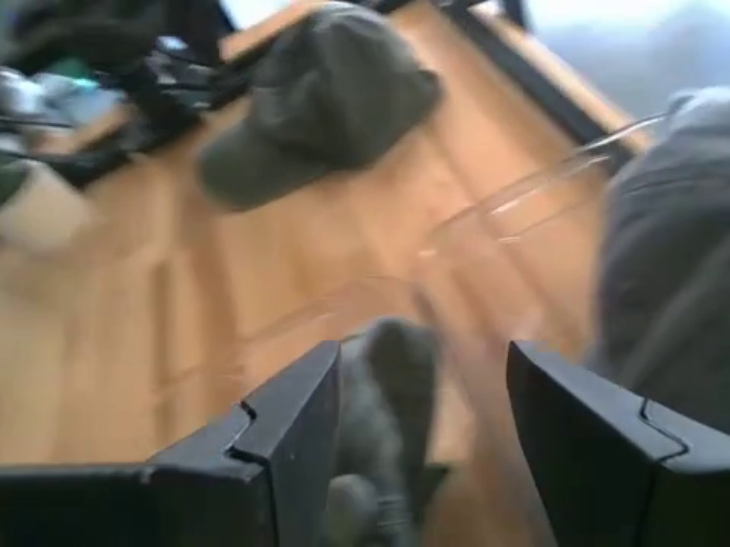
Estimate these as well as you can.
left/right shift for the grey hat at (344, 91): 5cm left
the grey hat at (344, 91) offset above or below gripper aim (wrist camera): 6cm up
gripper approach distance the grey hat at (344, 91): 38cm
